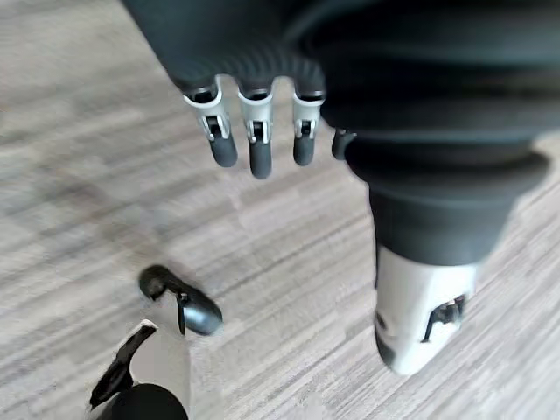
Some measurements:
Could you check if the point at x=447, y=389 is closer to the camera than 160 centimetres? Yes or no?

yes

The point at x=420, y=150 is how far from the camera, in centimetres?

~6.3 centimetres

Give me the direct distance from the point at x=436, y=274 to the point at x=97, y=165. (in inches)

~23.3 inches

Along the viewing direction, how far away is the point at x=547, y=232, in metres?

~1.161 metres

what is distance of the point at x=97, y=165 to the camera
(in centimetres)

~50.3 centimetres

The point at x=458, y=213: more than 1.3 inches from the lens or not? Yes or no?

yes

